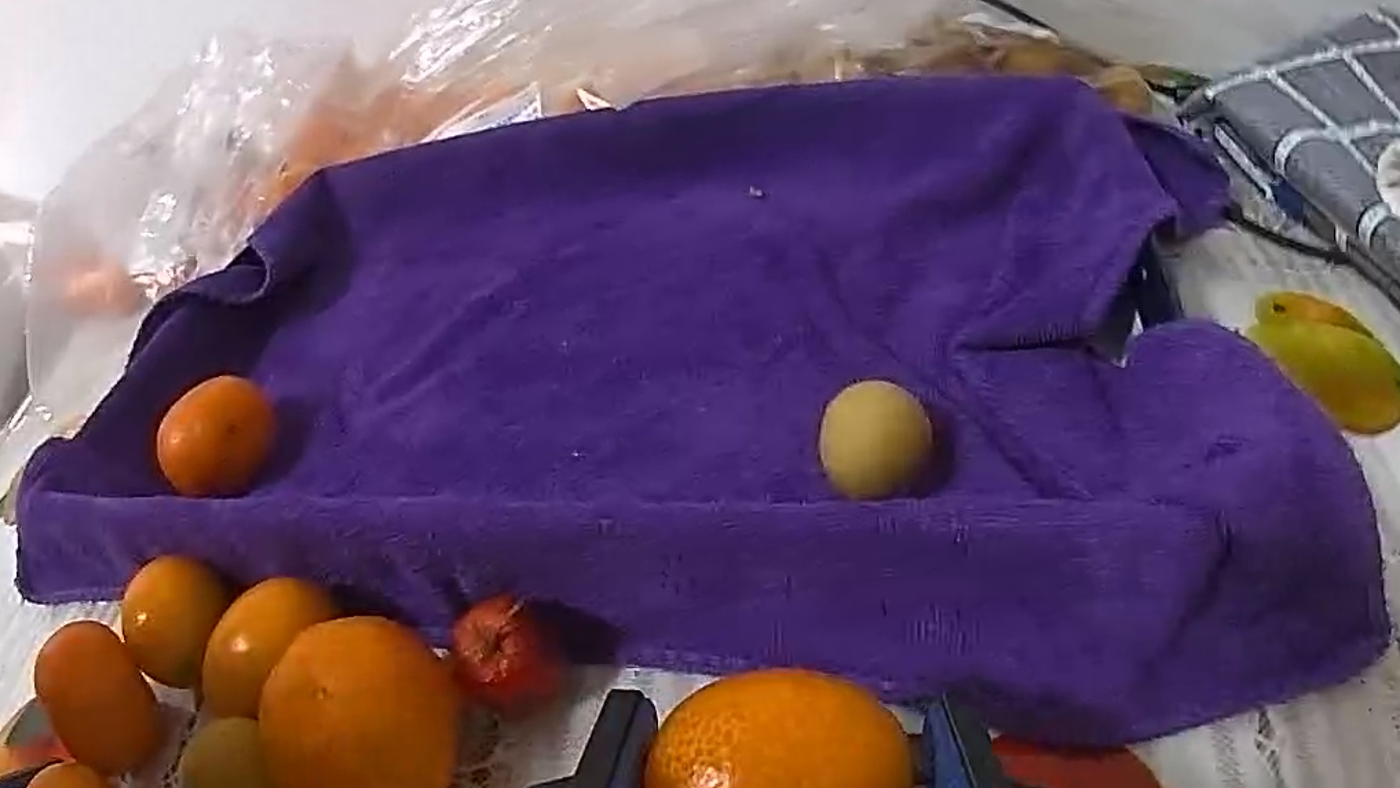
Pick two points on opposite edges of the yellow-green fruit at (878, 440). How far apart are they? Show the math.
Actual size ≈ 2.3 cm
Edges: (819, 440), (932, 440)
Size in pixels = 932 − 819 = 113 px
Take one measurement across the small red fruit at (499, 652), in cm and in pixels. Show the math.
Actual size ≈ 2.3 cm
Edges: (475, 604), (528, 710)
Size in pixels = √((528 − 475)² + (710 − 604)²) = 119 px
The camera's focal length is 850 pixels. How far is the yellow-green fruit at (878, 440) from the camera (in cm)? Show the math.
Depth = focal length × actual size ÷ size in pixels = 850 × 2.3 ÷ 113 = 17.3 cm
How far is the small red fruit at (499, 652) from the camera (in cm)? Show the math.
Depth = focal length × actual size ÷ size in pixels = 850 × 2.3 ÷ 119 = 16.4 cm
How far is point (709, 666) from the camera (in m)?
0.161
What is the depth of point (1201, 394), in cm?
14.4
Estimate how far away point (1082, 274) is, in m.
0.197
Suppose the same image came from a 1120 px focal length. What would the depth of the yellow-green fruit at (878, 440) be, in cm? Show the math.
Depth = focal length × actual size ÷ size in pixels = 1120 × 2.3 ÷ 113 = 22.8 cm
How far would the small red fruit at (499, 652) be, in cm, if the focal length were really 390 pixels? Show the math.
Depth = focal length × actual size ÷ size in pixels = 390 × 2.3 ÷ 119 = 7.5 cm
